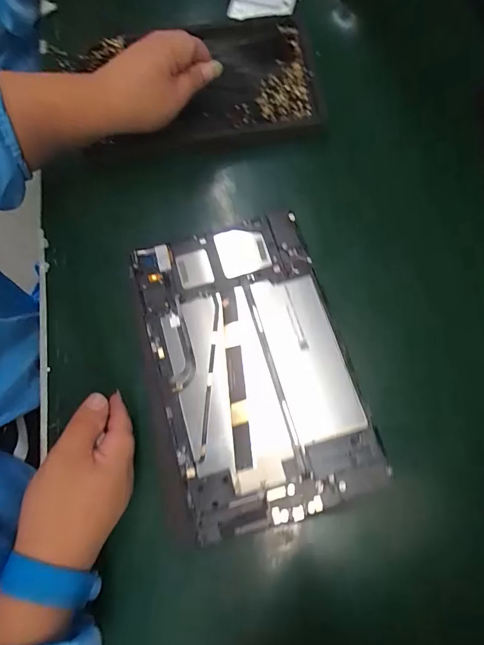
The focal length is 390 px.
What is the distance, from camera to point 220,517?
28.2cm

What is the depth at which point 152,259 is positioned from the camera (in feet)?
1.124

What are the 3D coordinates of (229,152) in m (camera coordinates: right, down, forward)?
(-0.012, -0.174, 0.401)

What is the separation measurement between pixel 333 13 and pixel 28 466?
1.881ft

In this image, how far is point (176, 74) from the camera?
1.106 feet

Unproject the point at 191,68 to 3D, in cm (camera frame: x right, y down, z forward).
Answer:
(-4.4, -22.0, 33.9)

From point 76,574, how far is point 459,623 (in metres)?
0.396

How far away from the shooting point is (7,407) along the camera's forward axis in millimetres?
304

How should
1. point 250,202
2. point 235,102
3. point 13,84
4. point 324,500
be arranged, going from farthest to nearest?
point 250,202 > point 235,102 > point 13,84 > point 324,500

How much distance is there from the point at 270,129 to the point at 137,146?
131 mm

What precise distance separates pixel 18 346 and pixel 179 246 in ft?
0.540

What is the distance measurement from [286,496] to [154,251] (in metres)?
0.224

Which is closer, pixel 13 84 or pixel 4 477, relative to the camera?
pixel 4 477

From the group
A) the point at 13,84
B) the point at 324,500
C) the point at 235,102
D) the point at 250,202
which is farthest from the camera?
the point at 250,202

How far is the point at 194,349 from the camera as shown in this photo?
0.319 m

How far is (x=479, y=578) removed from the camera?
0.416 m

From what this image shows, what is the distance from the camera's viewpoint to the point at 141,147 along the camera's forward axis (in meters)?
0.381

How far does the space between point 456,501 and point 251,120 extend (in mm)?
480

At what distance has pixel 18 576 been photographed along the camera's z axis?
0.224m

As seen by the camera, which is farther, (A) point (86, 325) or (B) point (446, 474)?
(B) point (446, 474)

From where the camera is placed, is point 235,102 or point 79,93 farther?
point 235,102

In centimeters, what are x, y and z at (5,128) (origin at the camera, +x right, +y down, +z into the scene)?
(-18.6, -15.2, 30.7)

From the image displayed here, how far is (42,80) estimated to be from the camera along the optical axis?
12.91 inches
